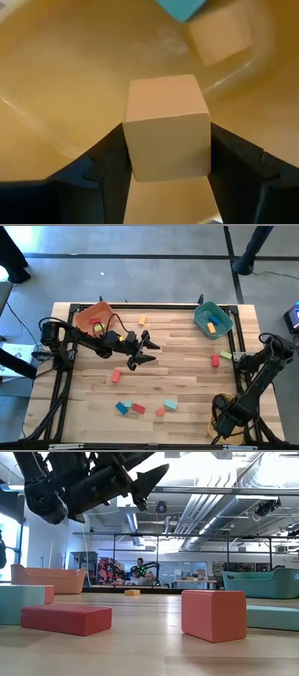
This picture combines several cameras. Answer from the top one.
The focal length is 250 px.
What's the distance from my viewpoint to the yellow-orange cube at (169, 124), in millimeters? Approximately 83 mm.
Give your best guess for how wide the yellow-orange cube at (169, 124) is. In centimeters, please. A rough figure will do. About 3 cm.
